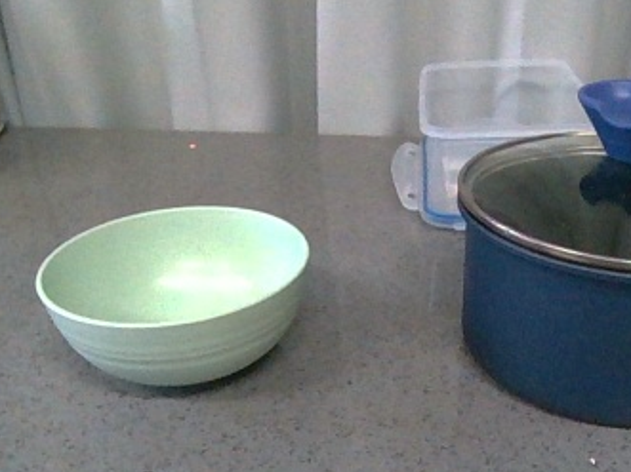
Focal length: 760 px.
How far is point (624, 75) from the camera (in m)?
0.708
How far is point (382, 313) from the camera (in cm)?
44.5
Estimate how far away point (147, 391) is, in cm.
37.9
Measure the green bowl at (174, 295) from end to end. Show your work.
Real span ≈ 12.0 cm
Edge pixels: (40, 296), (300, 296)
Span in the image = 300 - 40 = 260 px
